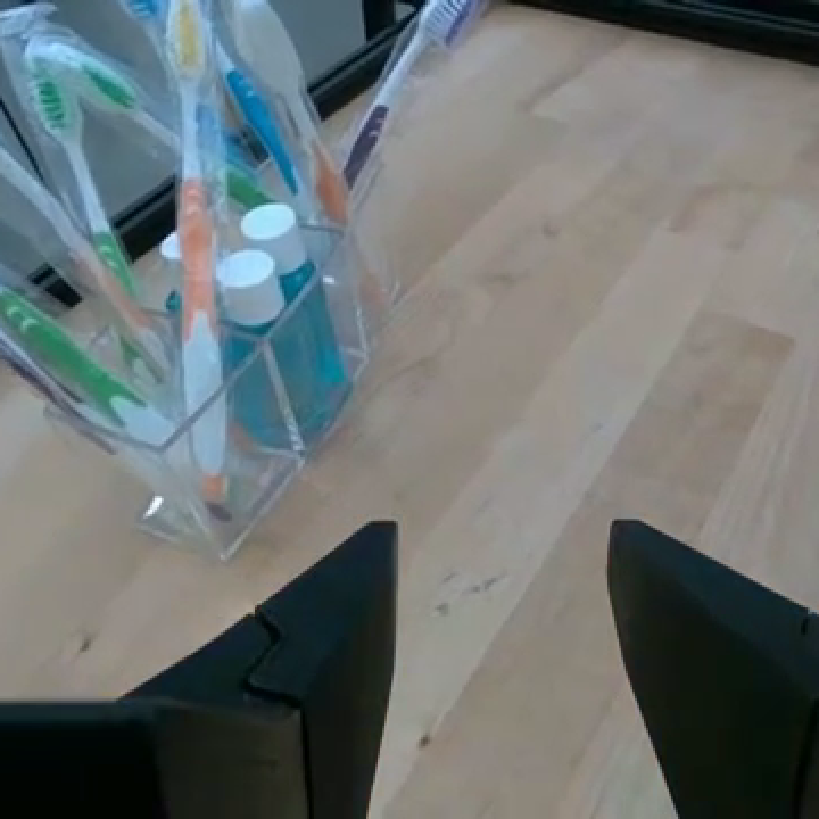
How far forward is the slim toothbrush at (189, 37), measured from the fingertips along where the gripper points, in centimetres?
18.8 cm.
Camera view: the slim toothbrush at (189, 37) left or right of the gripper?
Left.
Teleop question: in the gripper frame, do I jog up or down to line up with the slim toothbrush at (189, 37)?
Up.
